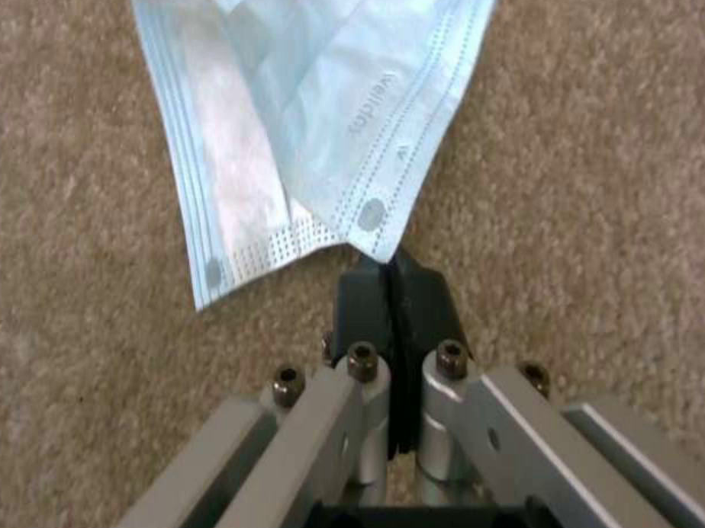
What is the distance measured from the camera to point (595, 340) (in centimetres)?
12.3

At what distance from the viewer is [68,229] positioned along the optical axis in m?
0.141

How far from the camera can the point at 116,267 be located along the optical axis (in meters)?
0.137

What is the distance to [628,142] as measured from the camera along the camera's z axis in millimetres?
139

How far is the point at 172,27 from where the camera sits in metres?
0.150

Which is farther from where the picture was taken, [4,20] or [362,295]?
[4,20]

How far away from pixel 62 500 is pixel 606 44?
0.235 metres

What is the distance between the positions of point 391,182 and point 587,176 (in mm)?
73

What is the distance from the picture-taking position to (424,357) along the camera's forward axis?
0.096 meters

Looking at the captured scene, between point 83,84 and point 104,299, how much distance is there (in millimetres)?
75

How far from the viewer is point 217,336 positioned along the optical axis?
0.129 metres

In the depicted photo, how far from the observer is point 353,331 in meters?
0.103

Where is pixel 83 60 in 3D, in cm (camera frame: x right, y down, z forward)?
(-11.7, -6.7, 15.9)

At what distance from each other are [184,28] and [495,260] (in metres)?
0.140

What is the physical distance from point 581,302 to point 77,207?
189mm

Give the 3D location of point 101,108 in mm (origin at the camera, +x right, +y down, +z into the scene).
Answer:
(-105, -49, 153)

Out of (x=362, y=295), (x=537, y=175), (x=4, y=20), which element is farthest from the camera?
(x=4, y=20)

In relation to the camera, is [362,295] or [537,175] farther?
[537,175]

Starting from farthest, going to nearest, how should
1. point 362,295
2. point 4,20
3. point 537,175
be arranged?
point 4,20
point 537,175
point 362,295

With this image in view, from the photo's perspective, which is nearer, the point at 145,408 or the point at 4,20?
the point at 145,408

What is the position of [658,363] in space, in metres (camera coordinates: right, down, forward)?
(0.100, 0.025, 0.121)

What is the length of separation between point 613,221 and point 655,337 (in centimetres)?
3.2

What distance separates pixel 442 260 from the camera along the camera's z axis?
132 millimetres
